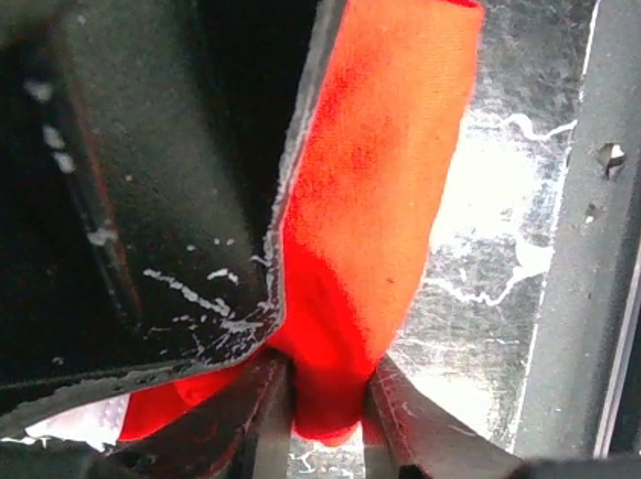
(1) Judging by depth only, is the surface at (306, 367) nearer to the viewer than the surface at (38, 247)?
Solution: no
(2) How far is the surface at (306, 367) located from the surface at (628, 12)?
Solution: roughly 144 millimeters
(3) I'm wondering how far the surface at (38, 247) is from the surface at (239, 306).
Solution: roughly 33 millimeters
(4) ok so the surface at (628, 12) and the surface at (350, 409), which one is further away from the camera in this shot
Solution: the surface at (628, 12)
(5) How far from the surface at (463, 307) is the surface at (437, 195)?
Solution: roughly 65 millimeters
